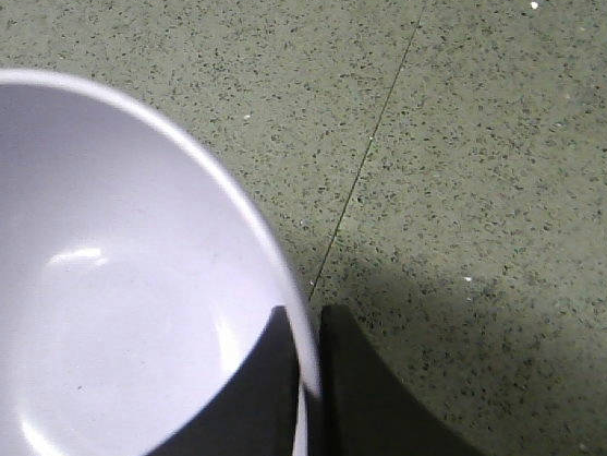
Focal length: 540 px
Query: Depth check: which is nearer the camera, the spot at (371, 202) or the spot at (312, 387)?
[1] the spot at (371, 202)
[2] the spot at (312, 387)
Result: 2
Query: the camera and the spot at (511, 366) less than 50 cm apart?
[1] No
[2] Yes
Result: 2
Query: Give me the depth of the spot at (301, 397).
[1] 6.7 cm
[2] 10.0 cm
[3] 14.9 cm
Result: 2
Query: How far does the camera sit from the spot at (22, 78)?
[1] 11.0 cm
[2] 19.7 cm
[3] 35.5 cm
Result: 1
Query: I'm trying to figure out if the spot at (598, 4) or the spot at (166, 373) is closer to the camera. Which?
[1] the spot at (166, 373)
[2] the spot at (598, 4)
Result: 1
